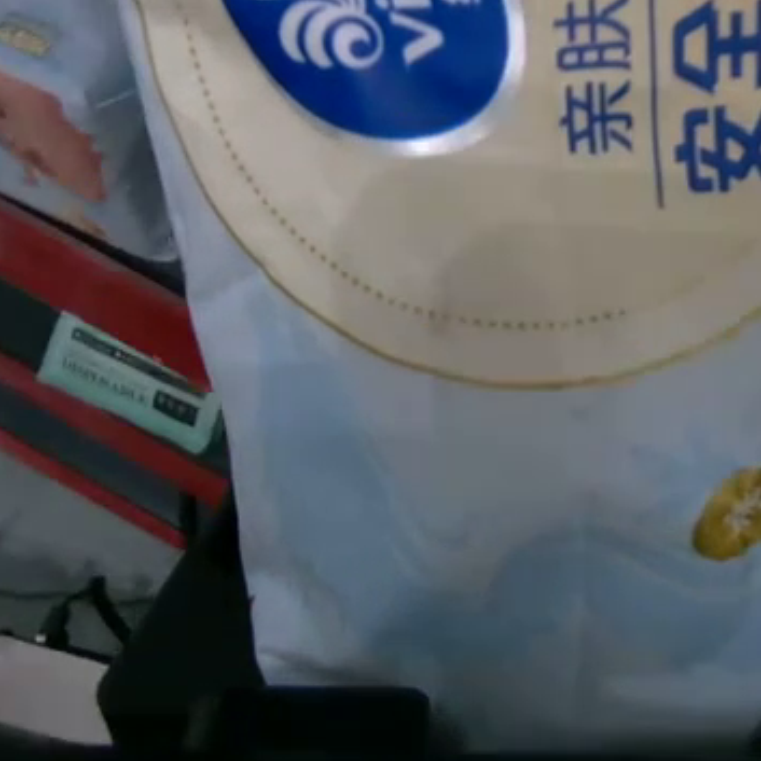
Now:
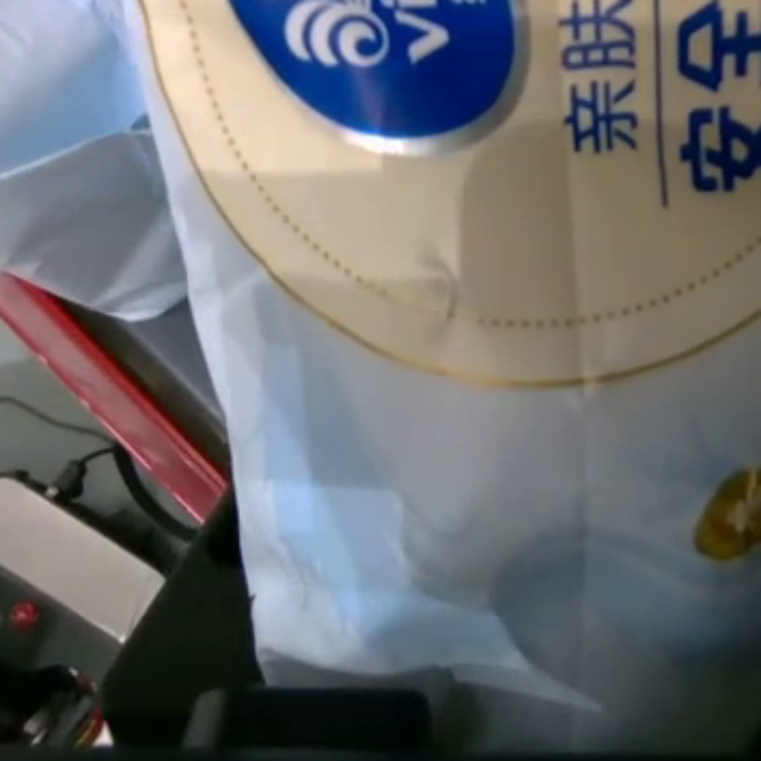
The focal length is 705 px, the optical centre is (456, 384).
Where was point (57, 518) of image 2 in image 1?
[53, 660]
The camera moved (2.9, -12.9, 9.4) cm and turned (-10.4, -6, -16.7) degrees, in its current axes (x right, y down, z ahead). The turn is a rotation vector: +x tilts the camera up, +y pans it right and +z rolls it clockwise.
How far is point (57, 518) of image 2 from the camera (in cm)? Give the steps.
Match in image 1: (53, 660)
Lens distortion: small
Without the rotation = (53, 660) rotated by (10.4, 6, 16.7) degrees = (119, 408)
Disparity in y = 408 - 518 = -110 px
Pixels from centre = 408 - 384 = 24 px
Depth = (focal length * move down - pixels from centre * move ahead) / disparity = (705 * (-12.9) - 24 * 9.4) / (-110) = (-9094.5 - 225.6) / (-110) = -9320.1 / (-110) = 84.7 cm
